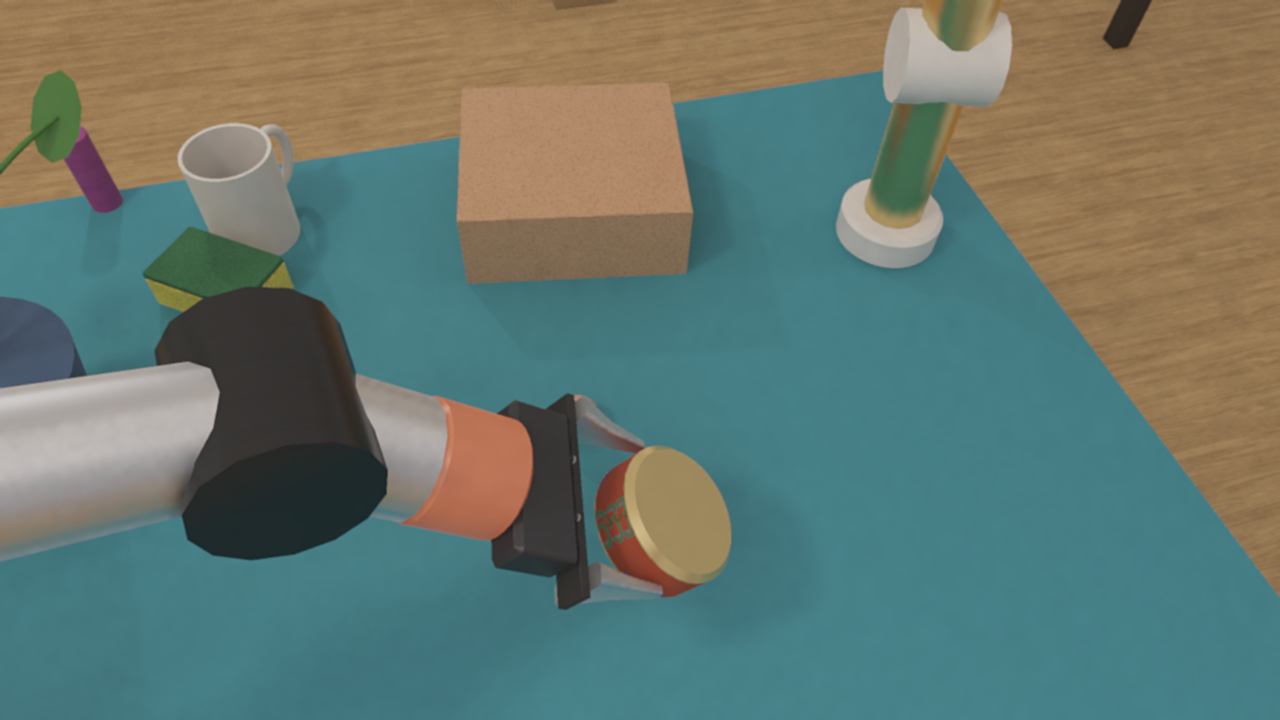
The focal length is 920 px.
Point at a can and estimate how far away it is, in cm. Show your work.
Position in the image: (663, 520)
Opposite edges: (630, 457), (694, 586)
Size in pixels = √((694 - 630)² + (586 - 457)²) = 144 px
Actual size ≈ 8.1 cm
Depth = focal length × actual size / size in pixels = 920 × 8.1 / 144 = 51.8 cm
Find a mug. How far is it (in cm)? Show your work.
Position in the image: (248, 195)
Opposite edges: (233, 124), (243, 243)
Size in pixels = √((243 - 233)² + (243 - 124)²) = 119 px
Actual size ≈ 10.5 cm
Depth = focal length × actual size / size in pixels = 920 × 10.5 / 119 = 81.2 cm
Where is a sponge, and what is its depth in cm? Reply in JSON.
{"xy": [210, 269], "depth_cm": 78.1}
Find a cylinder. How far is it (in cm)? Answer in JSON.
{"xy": [93, 175], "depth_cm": 84.0}
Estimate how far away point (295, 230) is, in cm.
85.4
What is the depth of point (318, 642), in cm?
62.8
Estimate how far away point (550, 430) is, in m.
0.499
